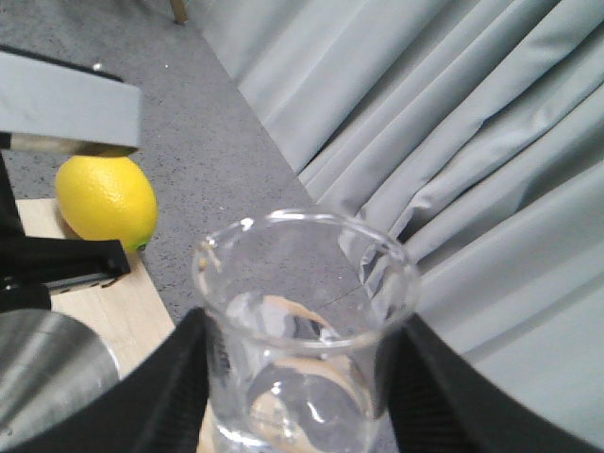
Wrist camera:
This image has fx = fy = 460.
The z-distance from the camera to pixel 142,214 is 14 inches.
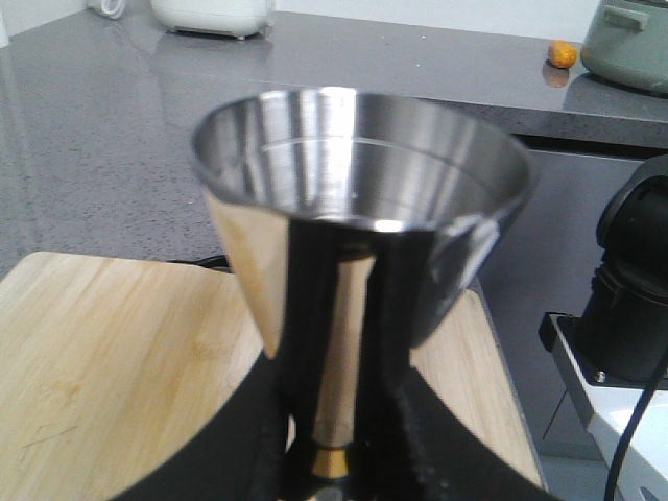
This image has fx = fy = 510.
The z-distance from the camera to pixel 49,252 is 13 inches.
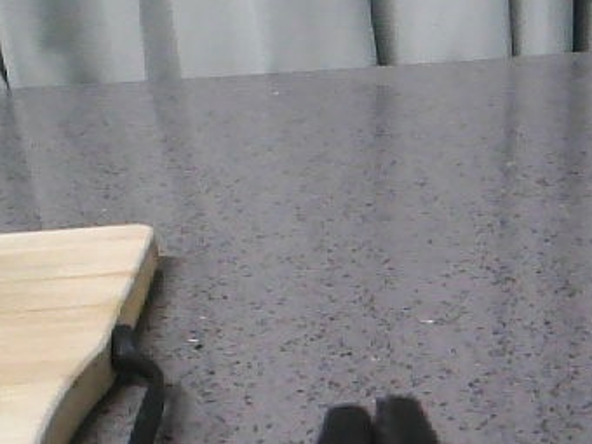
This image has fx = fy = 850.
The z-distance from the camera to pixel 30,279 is 13 inches.
